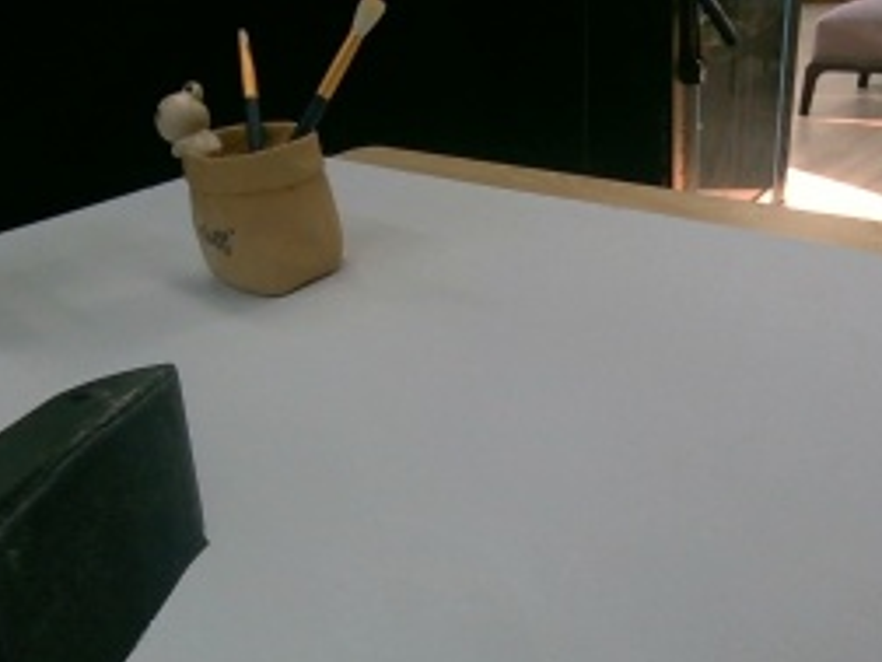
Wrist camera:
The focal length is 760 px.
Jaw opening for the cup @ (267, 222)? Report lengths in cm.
7.5 centimeters
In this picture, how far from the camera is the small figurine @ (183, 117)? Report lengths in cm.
39.1 centimeters
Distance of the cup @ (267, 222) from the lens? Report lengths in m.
0.394 meters
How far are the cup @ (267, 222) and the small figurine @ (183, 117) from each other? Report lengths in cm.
6.9 centimeters
